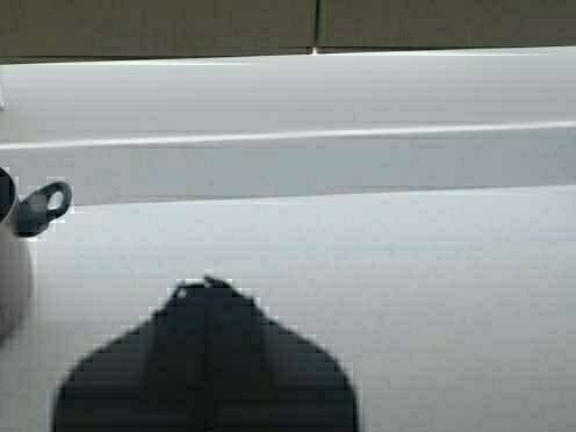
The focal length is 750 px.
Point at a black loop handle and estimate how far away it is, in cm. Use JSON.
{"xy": [35, 215], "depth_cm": 74.7}
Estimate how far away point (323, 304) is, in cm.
80.7
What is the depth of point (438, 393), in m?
0.686
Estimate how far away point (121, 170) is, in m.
0.956
